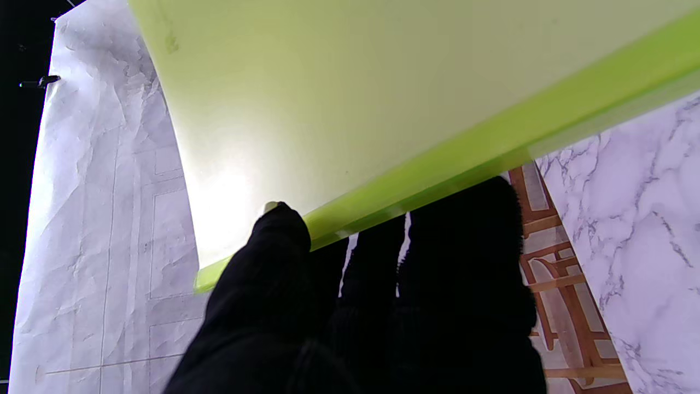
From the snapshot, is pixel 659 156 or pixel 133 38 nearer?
pixel 659 156

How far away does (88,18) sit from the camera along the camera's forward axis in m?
0.847

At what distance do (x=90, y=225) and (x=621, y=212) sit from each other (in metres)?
0.907

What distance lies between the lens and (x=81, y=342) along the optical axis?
0.579 m

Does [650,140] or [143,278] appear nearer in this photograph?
[650,140]

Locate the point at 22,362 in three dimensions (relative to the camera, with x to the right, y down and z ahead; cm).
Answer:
(-65.7, 31.3, 59.5)

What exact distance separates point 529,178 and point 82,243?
3.003 feet

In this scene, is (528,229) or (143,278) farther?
(143,278)

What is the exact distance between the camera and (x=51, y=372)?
57.5 cm

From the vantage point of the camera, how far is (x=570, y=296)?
461mm

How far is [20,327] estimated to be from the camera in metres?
0.619

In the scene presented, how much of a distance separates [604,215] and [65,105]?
1142 millimetres

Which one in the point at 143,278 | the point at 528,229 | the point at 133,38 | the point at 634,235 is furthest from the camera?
the point at 133,38

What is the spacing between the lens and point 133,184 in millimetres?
660

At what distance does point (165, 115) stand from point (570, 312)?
89.0 centimetres

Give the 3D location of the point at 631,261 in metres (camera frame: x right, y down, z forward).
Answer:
(0.283, 0.051, 0.290)

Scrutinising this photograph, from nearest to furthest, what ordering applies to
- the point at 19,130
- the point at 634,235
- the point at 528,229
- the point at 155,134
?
the point at 634,235, the point at 528,229, the point at 155,134, the point at 19,130

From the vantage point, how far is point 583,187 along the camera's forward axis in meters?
0.340

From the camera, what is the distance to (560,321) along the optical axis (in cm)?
45.7

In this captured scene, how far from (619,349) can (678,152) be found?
0.752 feet

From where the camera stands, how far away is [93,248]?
24.91 inches

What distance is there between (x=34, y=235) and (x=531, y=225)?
3.450 ft

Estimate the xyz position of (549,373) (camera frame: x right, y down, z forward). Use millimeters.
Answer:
(306, 244, 440)
